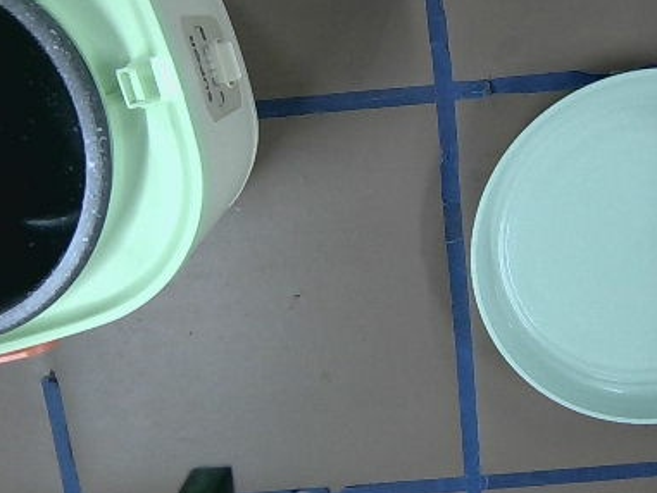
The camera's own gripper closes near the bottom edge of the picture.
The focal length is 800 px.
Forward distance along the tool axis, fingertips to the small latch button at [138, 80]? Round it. 4 inches
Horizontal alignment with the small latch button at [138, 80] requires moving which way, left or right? left
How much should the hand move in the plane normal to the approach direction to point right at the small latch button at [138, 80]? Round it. 4 inches to the left / 3 inches up
